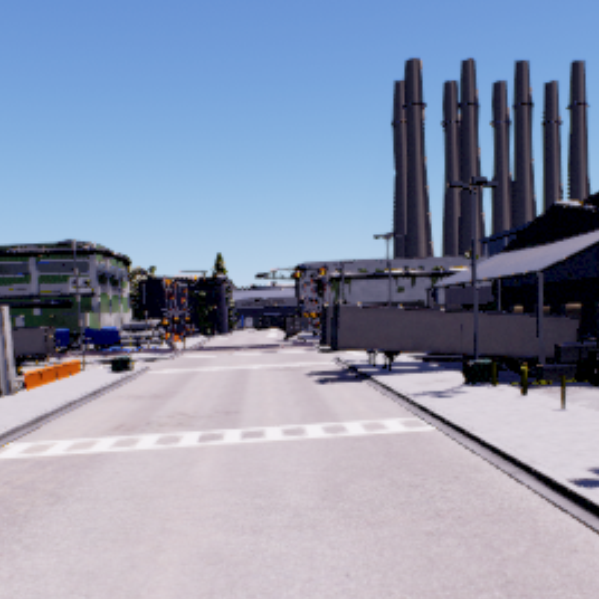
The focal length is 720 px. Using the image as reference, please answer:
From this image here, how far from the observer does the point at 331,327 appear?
149 ft

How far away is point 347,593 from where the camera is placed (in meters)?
9.88

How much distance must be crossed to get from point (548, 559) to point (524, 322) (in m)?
34.6

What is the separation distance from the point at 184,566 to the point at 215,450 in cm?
1035

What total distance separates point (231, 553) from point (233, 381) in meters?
33.5

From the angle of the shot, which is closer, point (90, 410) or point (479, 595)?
point (479, 595)

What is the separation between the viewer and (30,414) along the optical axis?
31310mm

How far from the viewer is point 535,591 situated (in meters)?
9.43

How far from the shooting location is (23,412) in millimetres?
32236

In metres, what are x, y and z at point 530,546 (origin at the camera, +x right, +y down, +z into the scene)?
(3.91, 4.18, 11.28)

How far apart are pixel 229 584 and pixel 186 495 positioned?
6.02m

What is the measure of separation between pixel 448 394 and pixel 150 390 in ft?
62.7

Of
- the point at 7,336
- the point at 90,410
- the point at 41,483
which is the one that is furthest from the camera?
the point at 7,336

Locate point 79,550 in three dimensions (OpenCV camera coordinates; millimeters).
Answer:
(-3916, 4582, 12784)

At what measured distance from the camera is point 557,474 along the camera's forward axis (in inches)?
587

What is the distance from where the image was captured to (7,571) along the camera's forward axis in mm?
11970

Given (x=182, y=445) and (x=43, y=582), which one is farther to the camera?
(x=182, y=445)

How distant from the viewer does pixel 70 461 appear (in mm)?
21451

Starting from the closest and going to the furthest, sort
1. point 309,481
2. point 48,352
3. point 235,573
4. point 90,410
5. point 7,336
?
point 235,573 < point 309,481 < point 90,410 < point 7,336 < point 48,352

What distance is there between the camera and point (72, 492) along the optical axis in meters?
17.4

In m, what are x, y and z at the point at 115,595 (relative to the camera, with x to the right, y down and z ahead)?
(-2.73, 4.47, 10.49)

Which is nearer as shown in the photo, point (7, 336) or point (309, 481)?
point (309, 481)

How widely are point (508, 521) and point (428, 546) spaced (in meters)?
2.03
